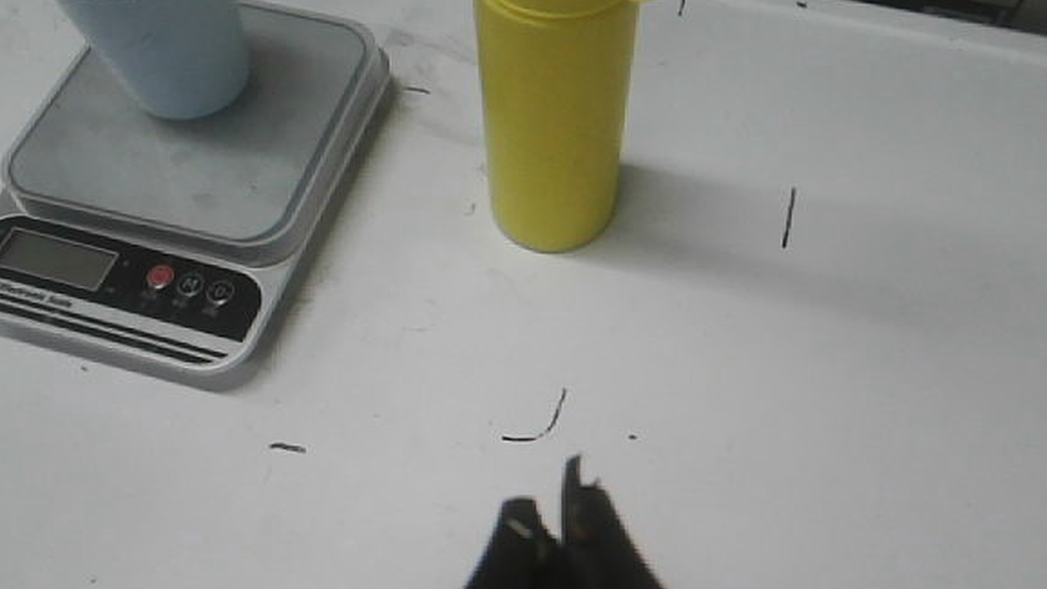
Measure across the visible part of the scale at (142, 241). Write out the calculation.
Actual size: about 14.7 cm
Opposite edges: (37, 115), (315, 239)
Apparent size = sqrt((315 - 37)^2 + (239 - 115)^2) = 304 px
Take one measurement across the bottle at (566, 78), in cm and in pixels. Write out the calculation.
Actual size: about 5.8 cm
Opposite edges: (480, 78), (629, 78)
Apparent size = 629 - 480 = 149 px
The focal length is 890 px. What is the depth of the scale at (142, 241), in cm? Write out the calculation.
Distance = focal length * actual size / apparent size = 890 * 14.7 / 304 = 43.0 cm
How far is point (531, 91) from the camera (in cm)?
33.8
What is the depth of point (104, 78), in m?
0.439
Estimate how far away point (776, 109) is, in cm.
48.6
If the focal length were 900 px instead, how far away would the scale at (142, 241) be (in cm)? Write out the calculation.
Distance = focal length * actual size / apparent size = 900 * 14.7 / 304 = 43.5 cm
